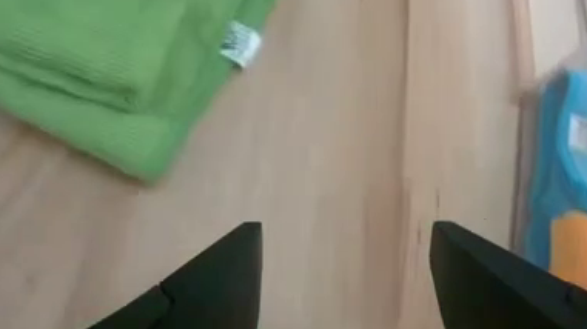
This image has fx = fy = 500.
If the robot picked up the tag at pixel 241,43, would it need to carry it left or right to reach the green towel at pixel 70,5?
Left.
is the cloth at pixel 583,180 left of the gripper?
No.
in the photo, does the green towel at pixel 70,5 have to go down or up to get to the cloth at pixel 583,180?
Down.
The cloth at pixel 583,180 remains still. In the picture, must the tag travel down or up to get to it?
Down.
